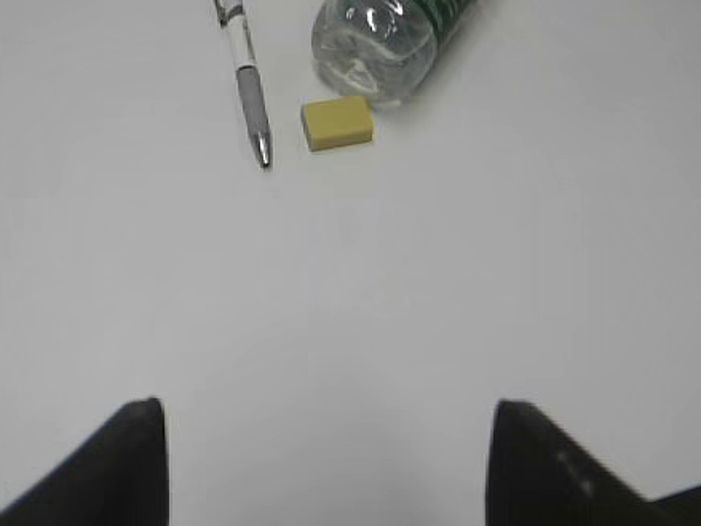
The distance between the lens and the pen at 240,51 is 389 mm.
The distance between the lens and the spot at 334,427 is 326 mm.
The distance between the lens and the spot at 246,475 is 314 mm.
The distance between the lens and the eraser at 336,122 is 376 mm.
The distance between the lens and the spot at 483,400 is 339 mm.
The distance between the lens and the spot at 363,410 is 330 mm.
